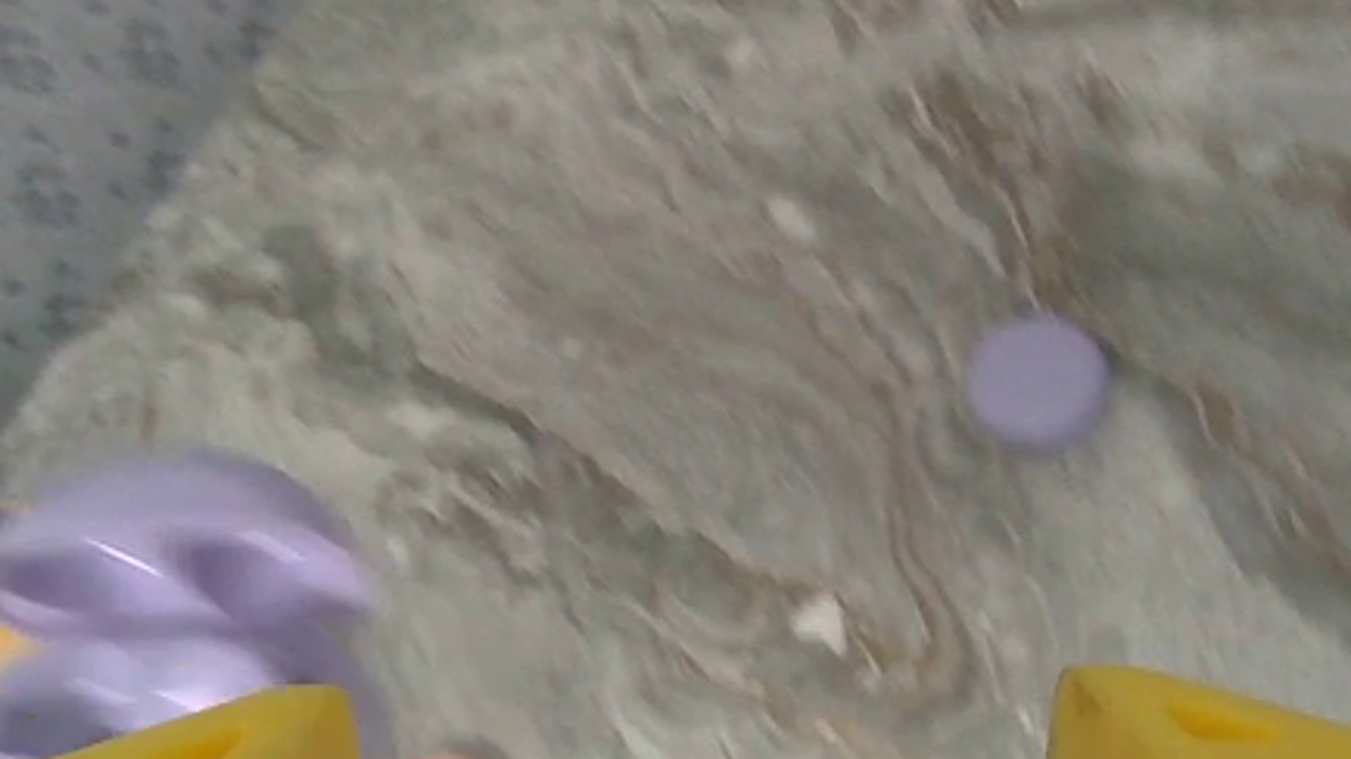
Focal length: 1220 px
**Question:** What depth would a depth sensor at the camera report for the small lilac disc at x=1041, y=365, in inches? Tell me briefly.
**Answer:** Maybe 16.7 inches.

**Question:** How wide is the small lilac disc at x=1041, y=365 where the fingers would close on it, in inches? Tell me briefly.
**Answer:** Just about 1.8 inches.

